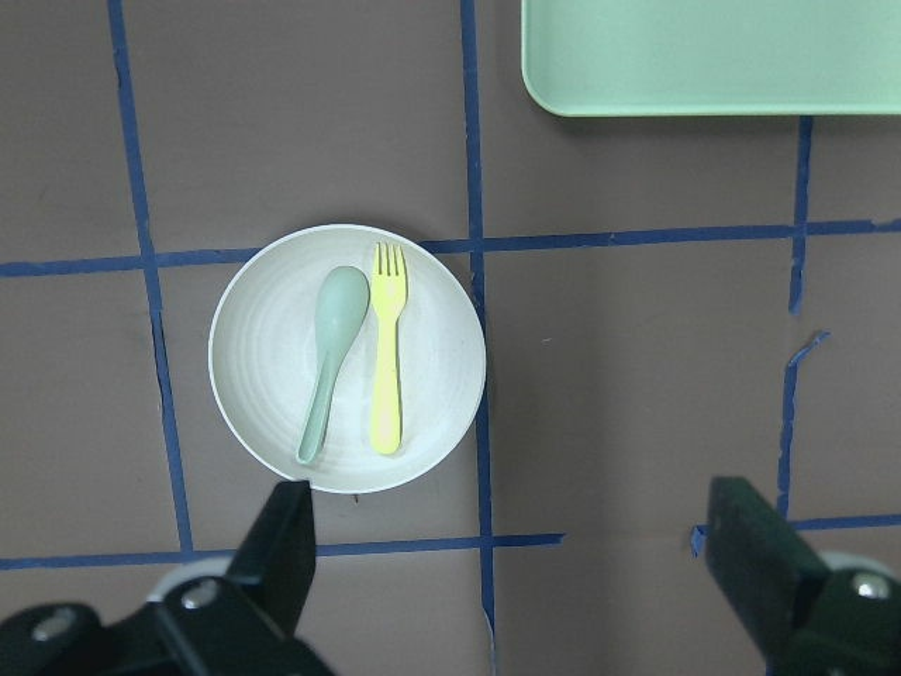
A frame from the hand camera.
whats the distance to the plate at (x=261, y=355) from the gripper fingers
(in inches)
15 inches

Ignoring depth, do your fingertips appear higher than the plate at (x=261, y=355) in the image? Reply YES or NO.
NO

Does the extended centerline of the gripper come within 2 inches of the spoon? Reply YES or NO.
NO

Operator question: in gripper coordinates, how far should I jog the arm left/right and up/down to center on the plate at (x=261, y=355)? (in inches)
left 7 inches and down 2 inches

